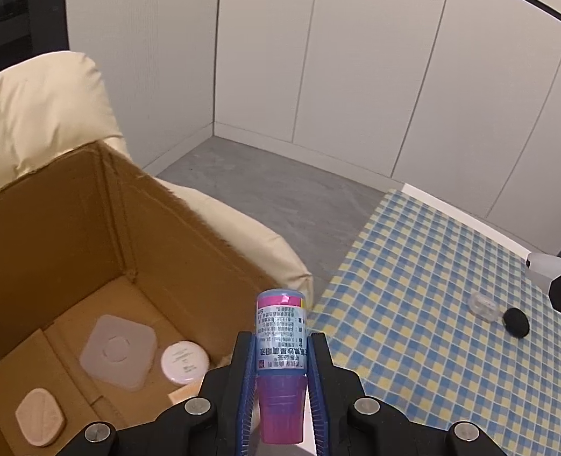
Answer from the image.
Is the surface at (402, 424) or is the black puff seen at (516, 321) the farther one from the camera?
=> Farther: the black puff seen at (516, 321)
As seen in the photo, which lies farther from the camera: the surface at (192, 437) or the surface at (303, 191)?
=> That would be the surface at (303, 191).
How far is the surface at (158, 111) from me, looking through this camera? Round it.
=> 120 cm, roughly.
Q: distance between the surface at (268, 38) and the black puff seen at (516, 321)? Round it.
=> Approximately 131 cm.
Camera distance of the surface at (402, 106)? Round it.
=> The camera is 118 cm from the surface at (402, 106).
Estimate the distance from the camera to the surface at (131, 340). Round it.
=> The surface at (131, 340) sits about 34 cm away.
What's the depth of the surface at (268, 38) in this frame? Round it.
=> Approximately 123 cm.
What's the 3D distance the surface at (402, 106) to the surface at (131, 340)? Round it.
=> Somewhere around 122 cm.
